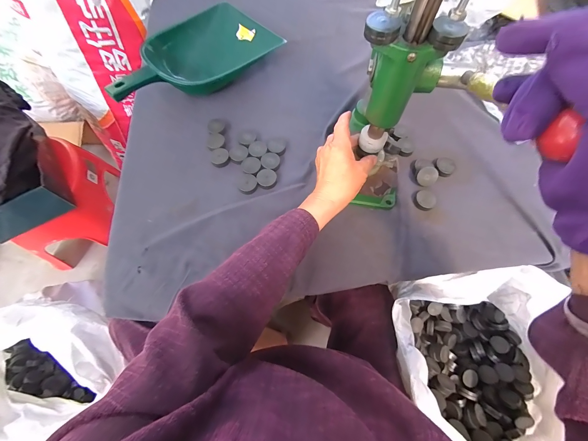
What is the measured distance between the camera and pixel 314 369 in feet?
1.08

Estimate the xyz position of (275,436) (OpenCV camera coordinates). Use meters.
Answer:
(-0.015, 0.176, 0.212)

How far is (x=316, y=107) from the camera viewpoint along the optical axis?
0.54m

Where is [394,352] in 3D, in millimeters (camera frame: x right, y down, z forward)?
(158, 207, 408)

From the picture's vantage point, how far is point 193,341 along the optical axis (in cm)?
24.2

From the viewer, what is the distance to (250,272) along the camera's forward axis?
0.975ft

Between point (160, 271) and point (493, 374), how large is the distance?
65.2 centimetres

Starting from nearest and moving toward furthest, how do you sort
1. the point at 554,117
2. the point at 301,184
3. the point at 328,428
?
the point at 554,117 → the point at 328,428 → the point at 301,184

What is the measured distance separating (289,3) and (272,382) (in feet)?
2.63

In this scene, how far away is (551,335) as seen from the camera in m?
0.21

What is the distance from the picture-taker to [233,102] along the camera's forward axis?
516mm

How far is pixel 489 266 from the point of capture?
400mm

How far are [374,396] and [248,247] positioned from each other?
209 millimetres

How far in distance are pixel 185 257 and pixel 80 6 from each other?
0.63 metres

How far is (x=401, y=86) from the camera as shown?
11.23 inches

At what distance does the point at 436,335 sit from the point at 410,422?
0.41 meters

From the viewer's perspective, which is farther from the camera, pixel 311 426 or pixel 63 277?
pixel 63 277

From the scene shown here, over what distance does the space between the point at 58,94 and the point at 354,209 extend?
114.0cm

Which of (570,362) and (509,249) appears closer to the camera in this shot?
(570,362)

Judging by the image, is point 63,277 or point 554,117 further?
point 63,277

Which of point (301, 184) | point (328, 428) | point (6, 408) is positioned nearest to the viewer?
point (328, 428)

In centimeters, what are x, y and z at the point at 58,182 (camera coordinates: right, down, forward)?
(-69.4, -11.2, 76.7)

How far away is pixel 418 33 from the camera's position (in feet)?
0.79
